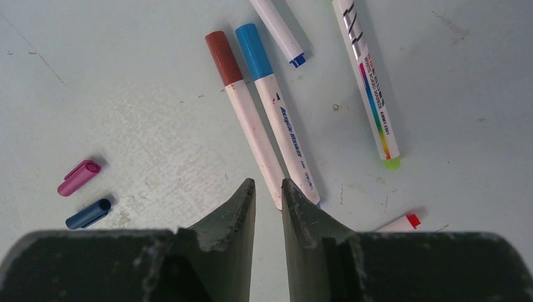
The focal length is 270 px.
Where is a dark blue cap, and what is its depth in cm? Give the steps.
Location: (247, 31)
Opposite edges: (243, 25), (263, 76)
Apparent span = sqrt((263 - 243)^2 + (76 - 25)^2) = 55 px
True span: about 3.0 cm
Depth = focal length * true span / apparent span = 270 * 3.0 / 55 = 14.7 cm
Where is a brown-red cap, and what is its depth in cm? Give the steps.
Location: (215, 39)
Opposite edges: (213, 32), (234, 82)
Apparent span = sqrt((234 - 213)^2 + (82 - 32)^2) = 54 px
True span: about 3.0 cm
Depth = focal length * true span / apparent span = 270 * 3.0 / 54 = 15.0 cm
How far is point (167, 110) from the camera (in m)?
0.183
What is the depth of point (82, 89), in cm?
19.0
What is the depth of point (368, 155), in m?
0.167
